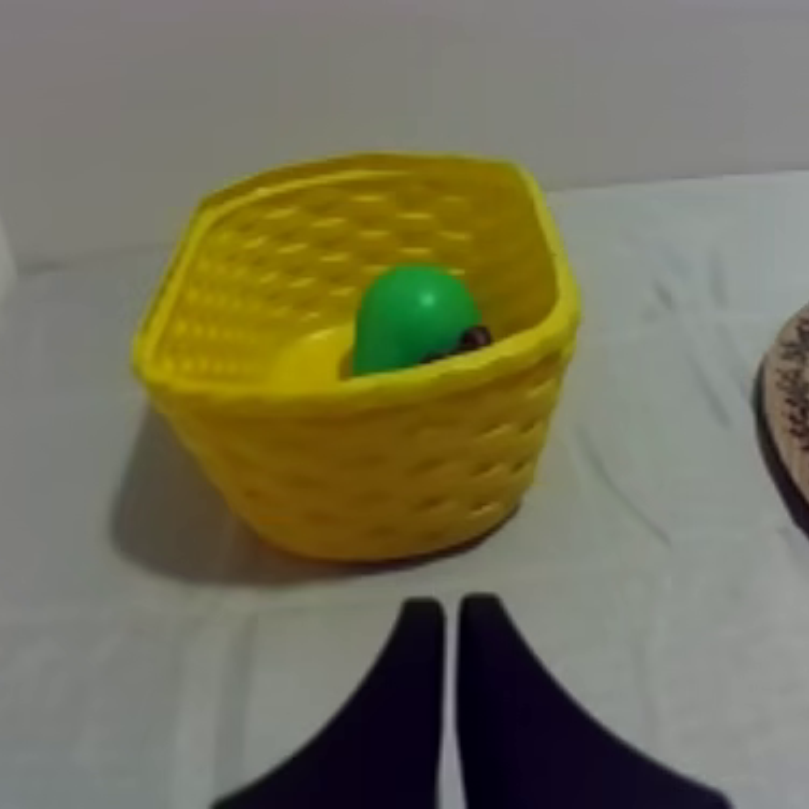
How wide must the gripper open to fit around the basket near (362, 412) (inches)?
7.1 in.

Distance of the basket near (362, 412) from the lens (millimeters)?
307 mm.

